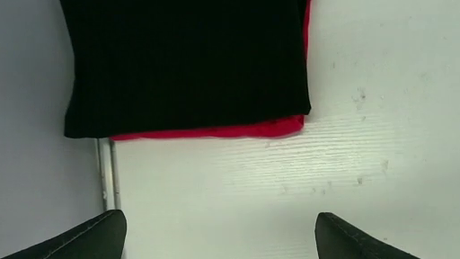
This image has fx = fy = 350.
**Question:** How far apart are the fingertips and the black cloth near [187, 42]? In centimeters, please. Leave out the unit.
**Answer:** 27.1

